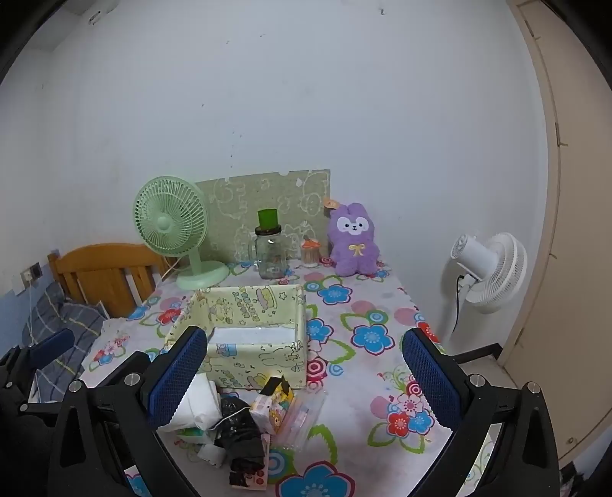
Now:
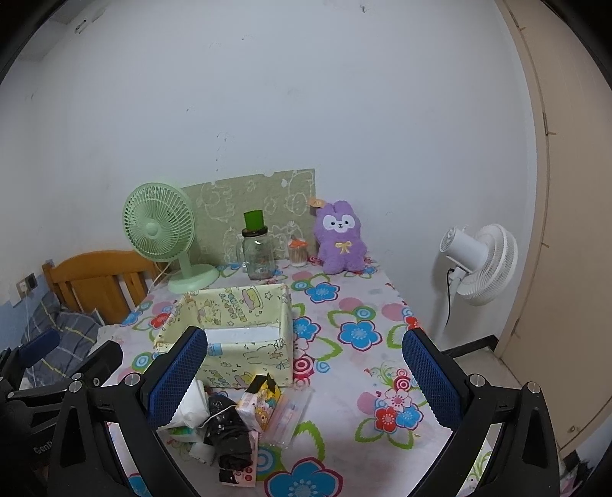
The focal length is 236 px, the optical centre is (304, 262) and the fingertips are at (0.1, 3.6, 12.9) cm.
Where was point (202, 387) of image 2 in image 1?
[214, 388]
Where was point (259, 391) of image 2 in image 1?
[273, 394]
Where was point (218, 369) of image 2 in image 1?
[230, 369]
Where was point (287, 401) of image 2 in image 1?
[300, 404]
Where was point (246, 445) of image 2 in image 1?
[259, 448]
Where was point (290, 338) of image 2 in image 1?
[305, 340]
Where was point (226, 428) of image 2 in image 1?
[239, 431]
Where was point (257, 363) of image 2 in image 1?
[272, 365]
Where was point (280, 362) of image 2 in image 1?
[296, 364]
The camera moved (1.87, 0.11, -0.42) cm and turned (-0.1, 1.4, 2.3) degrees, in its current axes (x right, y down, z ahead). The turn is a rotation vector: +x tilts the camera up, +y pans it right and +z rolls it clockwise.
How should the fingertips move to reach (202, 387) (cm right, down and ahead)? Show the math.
Match in image 1: (214, 388)
Lens distortion: too large to triangulate
Depth by eye ≈ 25.1 cm
Right of the camera ≈ -13.1 cm
Down from the camera ≈ 16.1 cm
Offset = (right, down, depth) - fingertips = (-13.1, 16.1, 25.1) - (0.1, 3.6, 12.9) = (-13.2, 12.5, 12.2) cm
Would closing now pinch that exact spot? no
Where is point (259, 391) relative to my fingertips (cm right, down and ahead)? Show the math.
Match in image 1: (273, 394)
Lens distortion: too large to triangulate
Depth by eye ≈ 25.4 cm
Right of the camera ≈ -5.5 cm
Down from the camera ≈ 15.9 cm
Offset = (right, down, depth) - fingertips = (-5.5, 15.9, 25.4) - (0.1, 3.6, 12.9) = (-5.6, 12.3, 12.5) cm
Would closing now pinch that exact spot? no
